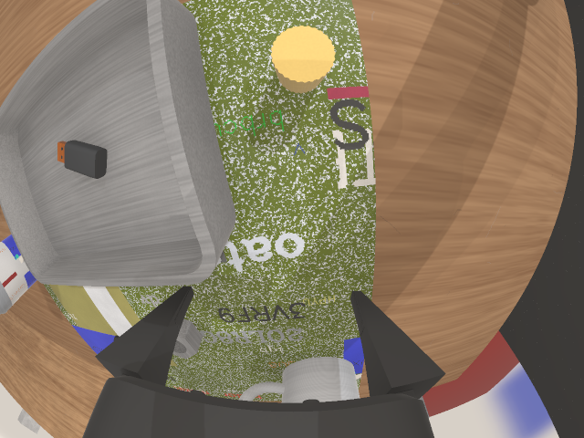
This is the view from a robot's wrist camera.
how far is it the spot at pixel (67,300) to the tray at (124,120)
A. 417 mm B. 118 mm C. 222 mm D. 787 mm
C
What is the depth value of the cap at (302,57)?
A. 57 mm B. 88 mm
A
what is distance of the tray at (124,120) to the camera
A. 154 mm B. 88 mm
B
